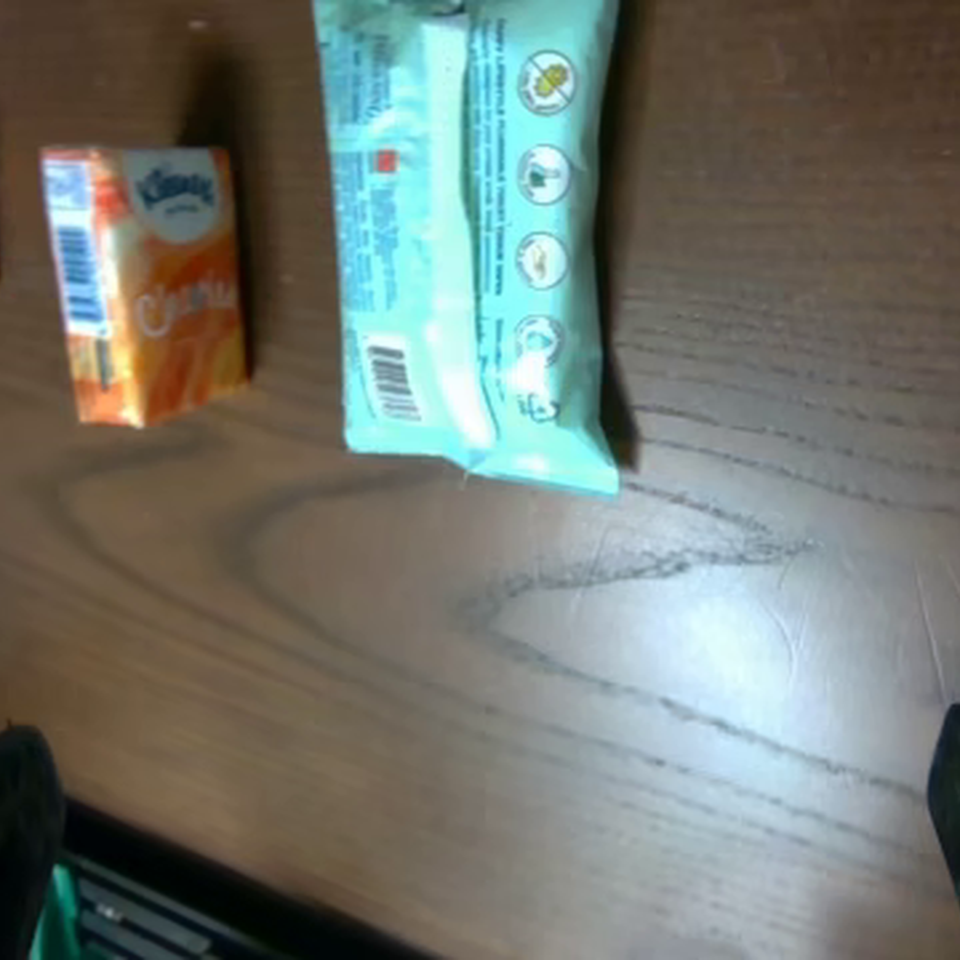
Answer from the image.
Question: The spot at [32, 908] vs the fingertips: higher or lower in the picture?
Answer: lower

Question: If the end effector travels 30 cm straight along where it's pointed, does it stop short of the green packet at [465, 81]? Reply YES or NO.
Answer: NO

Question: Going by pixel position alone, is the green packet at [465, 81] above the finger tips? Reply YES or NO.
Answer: YES

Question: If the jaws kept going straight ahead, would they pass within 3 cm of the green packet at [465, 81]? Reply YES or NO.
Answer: NO

